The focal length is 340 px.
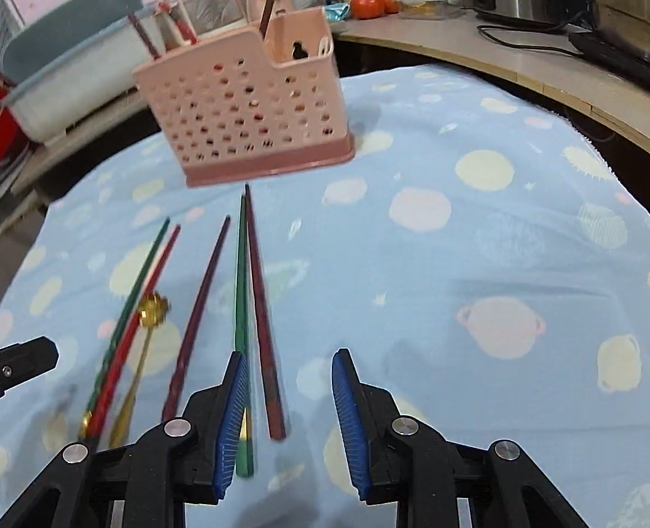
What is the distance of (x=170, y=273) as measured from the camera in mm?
261

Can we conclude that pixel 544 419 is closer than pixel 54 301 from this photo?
Yes

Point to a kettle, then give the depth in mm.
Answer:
[204,4], 748 mm

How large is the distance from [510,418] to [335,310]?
0.118 m

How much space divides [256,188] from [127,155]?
0.338 m

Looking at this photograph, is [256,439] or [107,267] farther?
[107,267]

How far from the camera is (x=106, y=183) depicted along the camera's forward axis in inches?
17.11

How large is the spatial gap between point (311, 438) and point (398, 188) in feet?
0.659

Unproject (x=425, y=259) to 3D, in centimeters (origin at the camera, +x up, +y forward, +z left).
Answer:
(0.3, 21.8, -6.5)

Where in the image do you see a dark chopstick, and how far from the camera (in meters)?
[262, 315], 0.210 meters

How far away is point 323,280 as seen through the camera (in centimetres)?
22.2

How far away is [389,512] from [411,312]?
0.110m

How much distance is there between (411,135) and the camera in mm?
327

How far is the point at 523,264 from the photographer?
0.198 m

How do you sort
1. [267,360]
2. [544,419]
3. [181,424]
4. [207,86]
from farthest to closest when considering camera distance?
[207,86] → [267,360] → [544,419] → [181,424]

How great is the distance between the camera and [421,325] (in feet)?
0.610

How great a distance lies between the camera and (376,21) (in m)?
0.702

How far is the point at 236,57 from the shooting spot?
9.61 inches

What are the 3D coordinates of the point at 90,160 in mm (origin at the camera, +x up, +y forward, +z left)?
(231, 594, 497)
